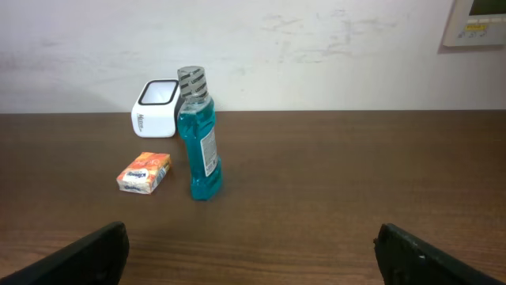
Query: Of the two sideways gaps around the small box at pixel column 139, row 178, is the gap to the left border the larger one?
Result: no
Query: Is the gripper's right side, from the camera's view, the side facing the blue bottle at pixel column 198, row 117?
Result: no
